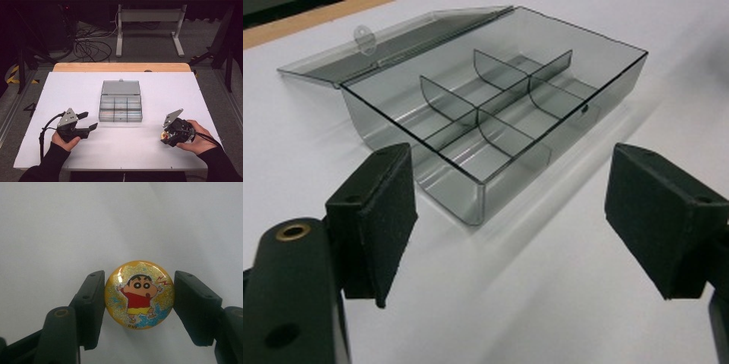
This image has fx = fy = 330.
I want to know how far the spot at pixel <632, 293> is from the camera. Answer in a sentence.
The camera is separated from the spot at pixel <632, 293> by 16.3cm.
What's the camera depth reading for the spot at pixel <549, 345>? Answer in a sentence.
The camera sees the spot at pixel <549, 345> at a depth of 14.7cm.
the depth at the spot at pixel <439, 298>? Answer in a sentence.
The camera sees the spot at pixel <439, 298> at a depth of 16.1cm.
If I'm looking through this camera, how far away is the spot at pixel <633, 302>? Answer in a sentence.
From the viewpoint of this photo, the spot at pixel <633, 302> is 16.0cm away.
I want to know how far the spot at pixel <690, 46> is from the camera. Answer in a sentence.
Measured from the camera, the spot at pixel <690, 46> is 35.0cm away.
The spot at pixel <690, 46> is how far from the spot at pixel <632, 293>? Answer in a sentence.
The actual distance between the spot at pixel <632, 293> and the spot at pixel <690, 46> is close to 31.1cm.
